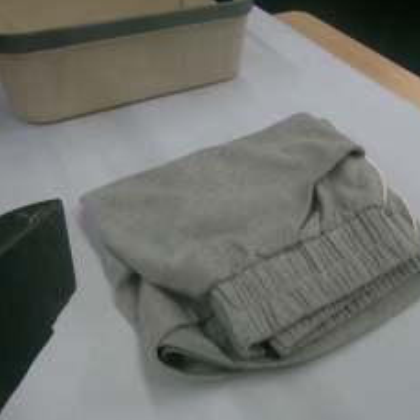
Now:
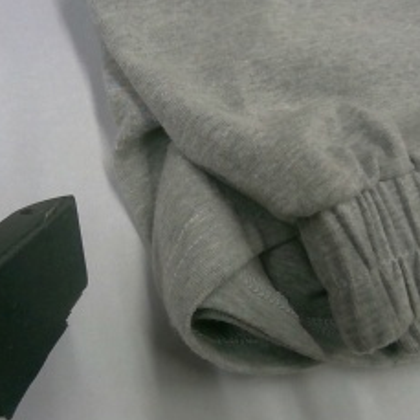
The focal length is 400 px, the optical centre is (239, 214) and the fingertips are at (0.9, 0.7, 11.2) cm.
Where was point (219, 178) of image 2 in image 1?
[165, 288]
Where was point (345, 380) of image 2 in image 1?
[261, 382]
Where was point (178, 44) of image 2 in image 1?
[139, 230]
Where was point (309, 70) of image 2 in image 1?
[207, 225]
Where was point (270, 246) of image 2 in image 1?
[203, 318]
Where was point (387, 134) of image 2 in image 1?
[244, 247]
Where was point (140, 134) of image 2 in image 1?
[127, 277]
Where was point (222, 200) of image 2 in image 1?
[170, 299]
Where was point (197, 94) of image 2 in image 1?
[149, 251]
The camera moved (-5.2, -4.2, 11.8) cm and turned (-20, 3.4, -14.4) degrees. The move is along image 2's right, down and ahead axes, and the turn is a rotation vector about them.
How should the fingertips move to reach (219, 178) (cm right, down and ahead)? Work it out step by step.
Match in image 1: (165, 288)
Lens distortion: small
With the camera's turn undone = (165, 288) rotated by (20, -3.4, 14.4) degrees = (141, 124)
Disparity in x = 141 − 219 = -78 px
Pixels from centre = 141 − 239 = -98 px
Depth = (focal length × move right − pixels from centre × move ahead) / disparity = (400 × (-5.2) − (-98) × 11.8) / (-78) = (-2080 − (-1156.4)) / (-78) = -923.6 / (-78) = 11.8 cm
Right of the camera = (x − centre x) × depth / focal length = (219 − 239) × 11.8 / 400 = -0.6 cm
Down from the camera = (y − centre y) × depth / focal length = (178 − 214) × 11.8 / 400 = -1.1 cm
From the fingertips = (right, down, depth) − fingertips = (-0.6, -1.1, 11.8) − (0.9, 0.7, 11.2) = (-1.5, -1.8, 0.6) cm
If I closed now, would that point be between the fingertips? maybe
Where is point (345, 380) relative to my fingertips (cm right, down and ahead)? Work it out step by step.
Match in image 1: (261, 382)
Lens distortion: small
With the camera's turn undone = (261, 382) rotated by (20, -3.4, 14.4) degrees = (214, 232)
Disparity in y = 232 − 380 = -148 px
Pixels from centre = 232 − 214 = 18 px
Depth = (focal length × move down − pixels from centre × move ahead) / disparity = (400 × (-4.2) − 18 × 11.8) / (-148) = (-1680 − 212.4) / (-148) = -1892.4 / (-148) = 12.8 cm
Right of the camera = (x − centre x) × depth / focal length = (345 − 239) × 12.8 / 400 = 3.4 cm
Down from the camera = (y − centre y) × depth / focal length = (380 − 214) × 12.8 / 400 = 5.3 cm
From the fingertips = (right, down, depth) − fingertips = (3.4, 5.3, 12.8) − (0.9, 0.7, 11.2) = (2.5, 4.6, 1.6) cm
If I closed now, would that point be between the fingertips? no
